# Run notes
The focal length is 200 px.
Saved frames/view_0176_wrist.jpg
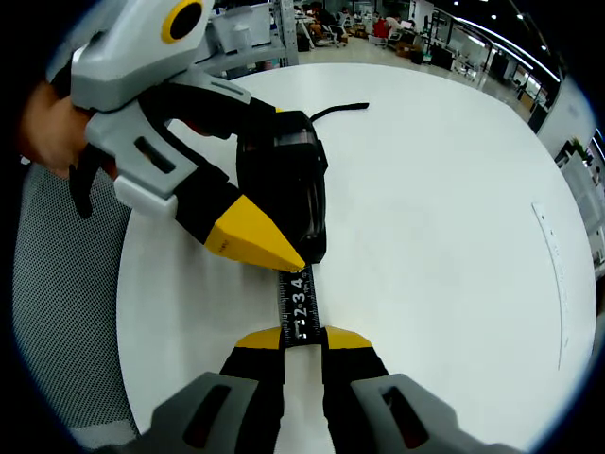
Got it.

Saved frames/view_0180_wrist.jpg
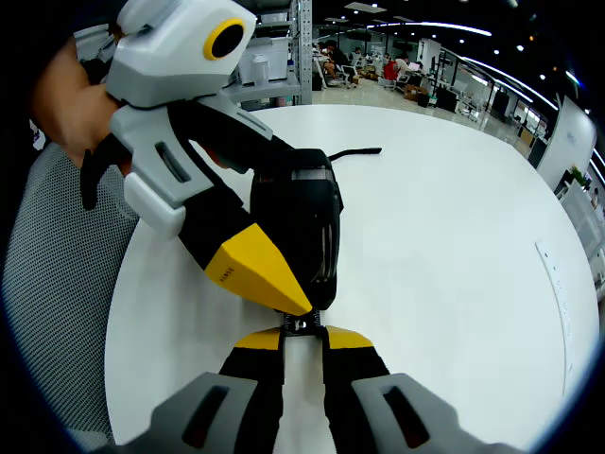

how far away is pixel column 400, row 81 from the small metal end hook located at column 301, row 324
490.7 centimeters

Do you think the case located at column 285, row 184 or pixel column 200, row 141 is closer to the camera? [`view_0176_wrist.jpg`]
The case located at column 285, row 184

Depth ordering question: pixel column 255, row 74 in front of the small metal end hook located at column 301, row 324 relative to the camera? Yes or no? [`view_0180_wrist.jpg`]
No

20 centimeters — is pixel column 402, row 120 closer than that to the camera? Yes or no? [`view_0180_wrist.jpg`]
No

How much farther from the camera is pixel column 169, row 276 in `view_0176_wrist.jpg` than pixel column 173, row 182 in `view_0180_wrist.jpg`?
8.4 centimeters

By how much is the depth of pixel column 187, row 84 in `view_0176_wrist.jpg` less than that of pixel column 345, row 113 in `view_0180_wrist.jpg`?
28.0 centimeters

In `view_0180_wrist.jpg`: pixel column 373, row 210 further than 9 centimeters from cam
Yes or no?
Yes

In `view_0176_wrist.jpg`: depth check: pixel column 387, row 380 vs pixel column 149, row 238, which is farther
Pixel column 149, row 238

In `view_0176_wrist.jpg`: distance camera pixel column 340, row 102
24.1 centimeters

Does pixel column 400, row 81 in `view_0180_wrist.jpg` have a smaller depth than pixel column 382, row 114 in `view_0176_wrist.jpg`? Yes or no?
No

